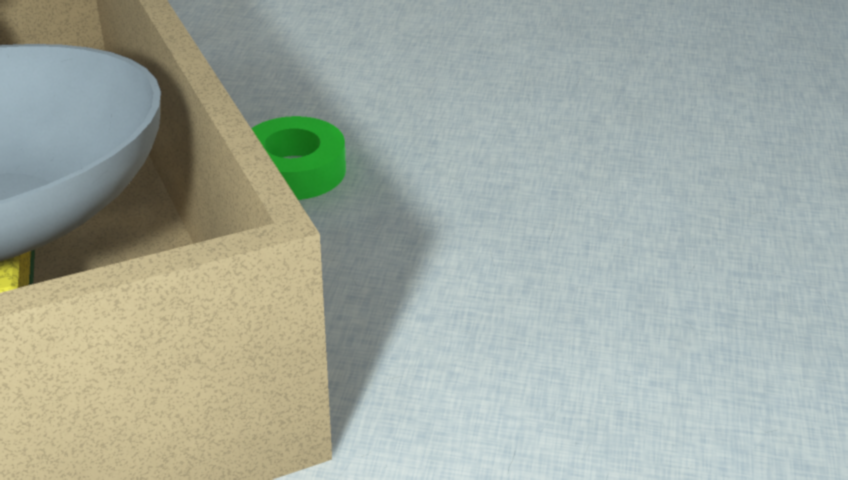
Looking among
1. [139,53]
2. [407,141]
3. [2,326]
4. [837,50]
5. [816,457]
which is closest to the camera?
[2,326]

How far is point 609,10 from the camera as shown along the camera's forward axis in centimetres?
83.8

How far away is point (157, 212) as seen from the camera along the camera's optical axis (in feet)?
2.046

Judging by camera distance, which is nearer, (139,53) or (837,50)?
(139,53)

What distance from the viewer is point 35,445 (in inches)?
16.22

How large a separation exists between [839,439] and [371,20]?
46.0 centimetres

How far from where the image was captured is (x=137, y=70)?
1.678 ft

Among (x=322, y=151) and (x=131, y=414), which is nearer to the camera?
(x=131, y=414)

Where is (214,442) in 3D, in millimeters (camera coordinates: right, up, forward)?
(-83, -80, 450)

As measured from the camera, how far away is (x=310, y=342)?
1.450ft

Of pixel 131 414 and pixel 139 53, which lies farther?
pixel 139 53

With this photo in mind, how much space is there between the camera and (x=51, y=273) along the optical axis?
1.903 ft

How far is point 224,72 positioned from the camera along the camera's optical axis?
2.482 ft

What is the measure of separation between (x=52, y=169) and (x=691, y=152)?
0.368 meters

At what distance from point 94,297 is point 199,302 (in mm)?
38

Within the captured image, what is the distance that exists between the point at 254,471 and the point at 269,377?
5.0 cm

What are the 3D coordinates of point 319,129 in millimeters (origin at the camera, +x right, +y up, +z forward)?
(-61, 64, 664)

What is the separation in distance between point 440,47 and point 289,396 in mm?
393

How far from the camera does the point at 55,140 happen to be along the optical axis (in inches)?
21.09

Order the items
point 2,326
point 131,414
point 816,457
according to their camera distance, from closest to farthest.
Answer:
point 2,326, point 131,414, point 816,457

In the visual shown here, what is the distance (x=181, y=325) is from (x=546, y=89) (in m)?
0.394

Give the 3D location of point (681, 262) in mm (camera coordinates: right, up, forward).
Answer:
(135, -12, 598)

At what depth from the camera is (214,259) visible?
40.1 centimetres
